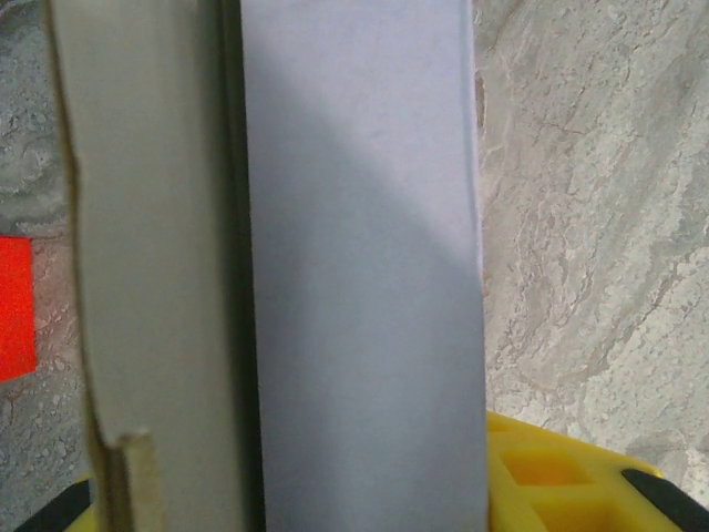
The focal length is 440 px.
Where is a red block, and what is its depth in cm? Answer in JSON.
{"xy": [18, 355], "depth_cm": 18.3}
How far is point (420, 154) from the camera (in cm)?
5.2
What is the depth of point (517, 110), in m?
0.190
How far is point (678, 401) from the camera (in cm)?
19.1
